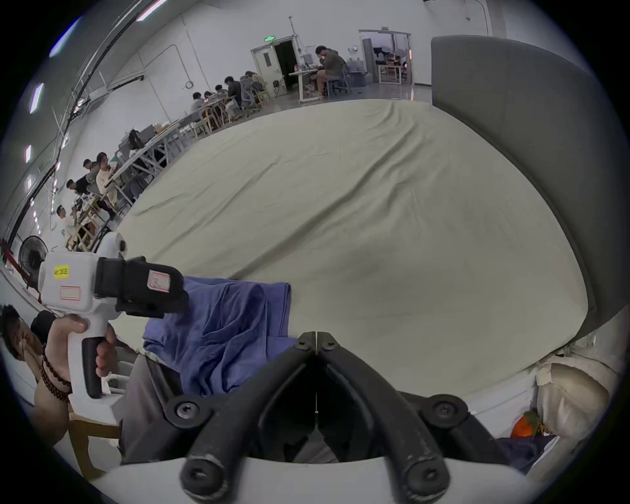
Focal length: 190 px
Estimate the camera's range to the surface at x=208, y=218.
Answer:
around 0.440 m
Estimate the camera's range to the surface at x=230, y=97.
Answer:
around 3.036 m
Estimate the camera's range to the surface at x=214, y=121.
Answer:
around 3.600 m
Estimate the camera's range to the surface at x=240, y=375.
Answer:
around 0.208 m
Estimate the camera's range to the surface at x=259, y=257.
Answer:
around 0.328 m
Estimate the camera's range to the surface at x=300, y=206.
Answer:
around 0.386 m
